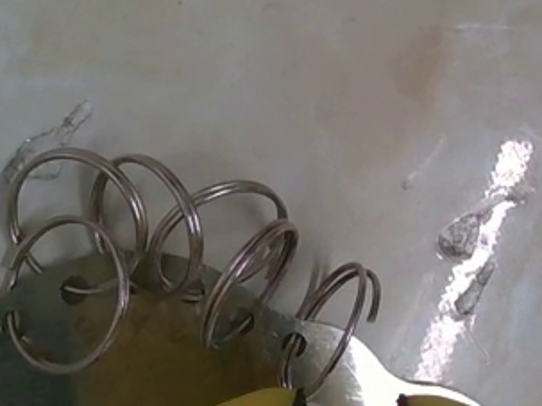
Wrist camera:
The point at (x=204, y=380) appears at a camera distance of 117 millimeters.
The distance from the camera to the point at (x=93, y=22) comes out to 116 millimeters.
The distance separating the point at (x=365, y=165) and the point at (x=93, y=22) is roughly 51 millimeters.
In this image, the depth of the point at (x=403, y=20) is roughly 125 millimeters.
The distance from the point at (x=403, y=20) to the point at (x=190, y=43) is 38 millimeters.
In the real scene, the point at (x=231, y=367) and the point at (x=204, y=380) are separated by 5 millimeters, point to point.
